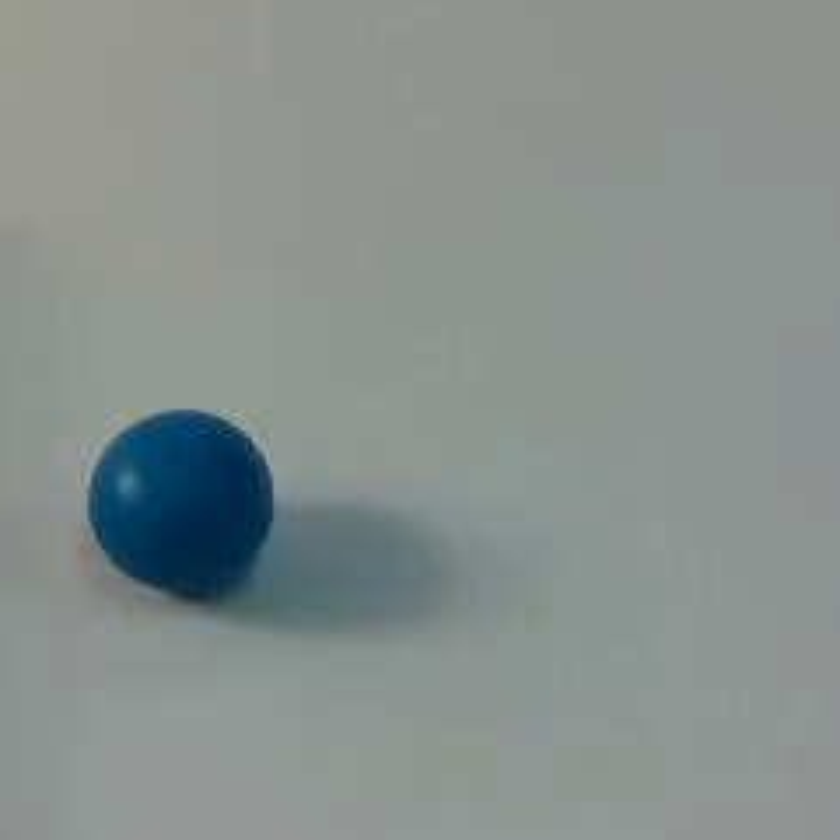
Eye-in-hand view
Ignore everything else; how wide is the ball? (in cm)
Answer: About 4.4 cm, judging by the image.
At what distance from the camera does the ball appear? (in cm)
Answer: Estimated at 49.0 cm.
